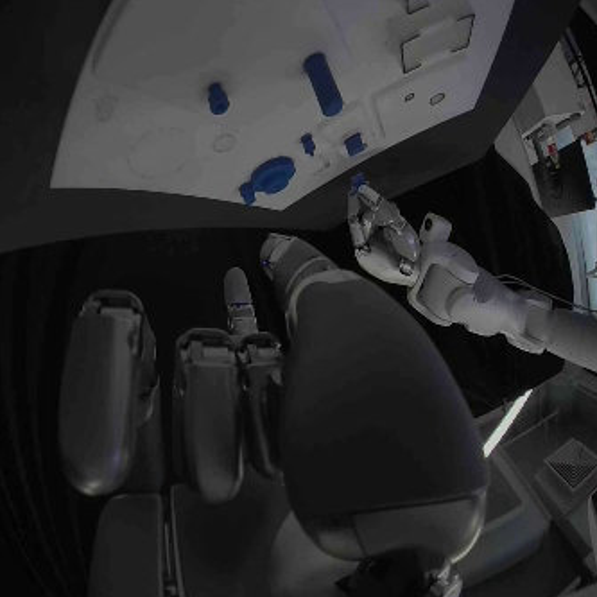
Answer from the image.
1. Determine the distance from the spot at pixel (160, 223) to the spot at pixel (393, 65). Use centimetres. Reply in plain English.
The straight-line distance between the spot at pixel (160, 223) and the spot at pixel (393, 65) is 34 centimetres.
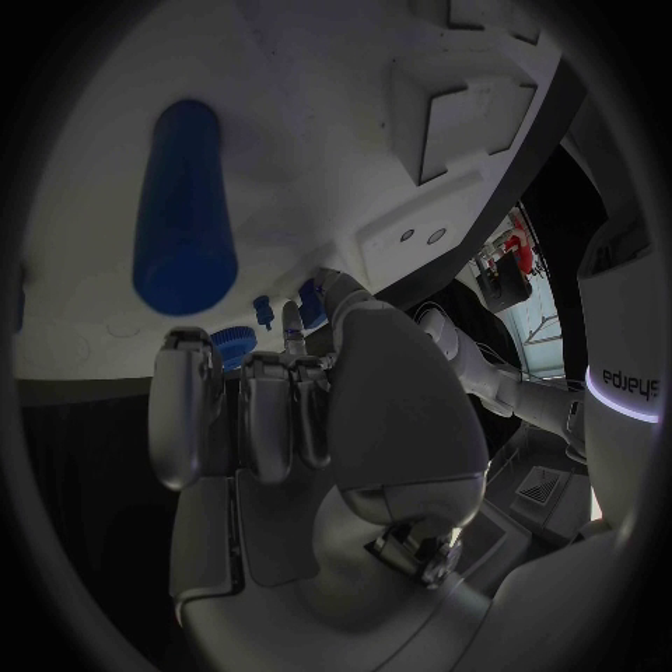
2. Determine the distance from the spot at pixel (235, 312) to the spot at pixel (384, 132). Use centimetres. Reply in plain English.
The straight-line distance between the spot at pixel (235, 312) and the spot at pixel (384, 132) is 14 centimetres.
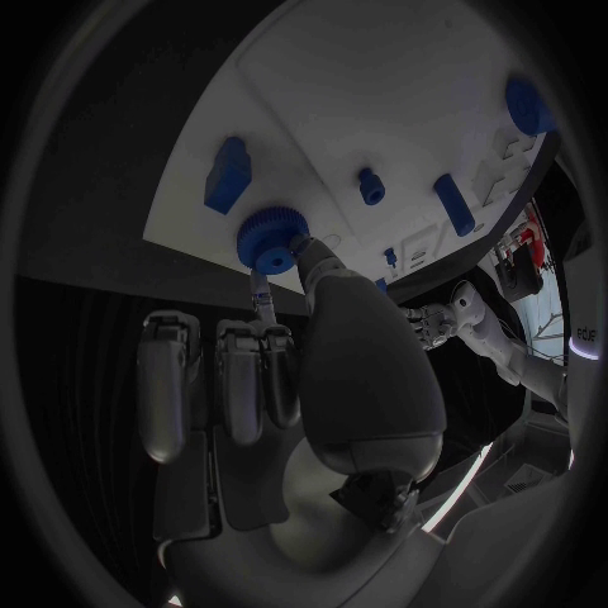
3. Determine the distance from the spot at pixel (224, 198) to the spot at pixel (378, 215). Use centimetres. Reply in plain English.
The straight-line distance between the spot at pixel (224, 198) and the spot at pixel (378, 215) is 12 centimetres.
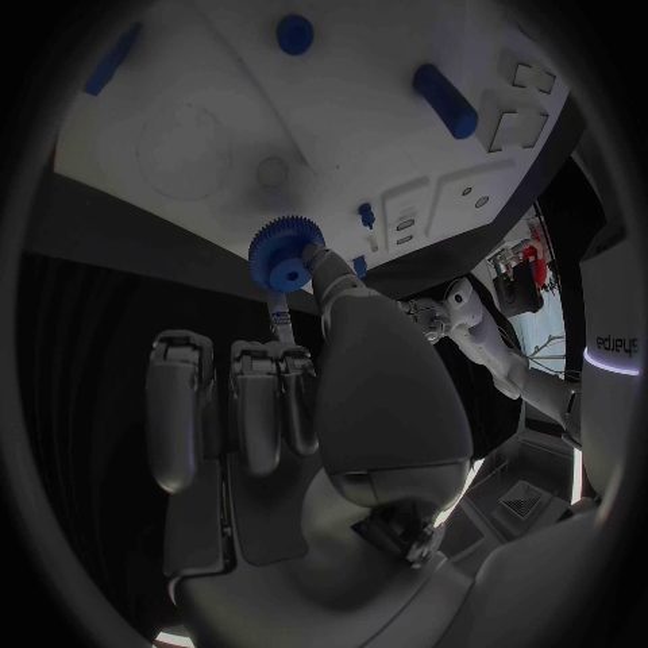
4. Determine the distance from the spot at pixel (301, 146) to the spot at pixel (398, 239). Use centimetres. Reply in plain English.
The straight-line distance between the spot at pixel (301, 146) and the spot at pixel (398, 239) is 19 centimetres.
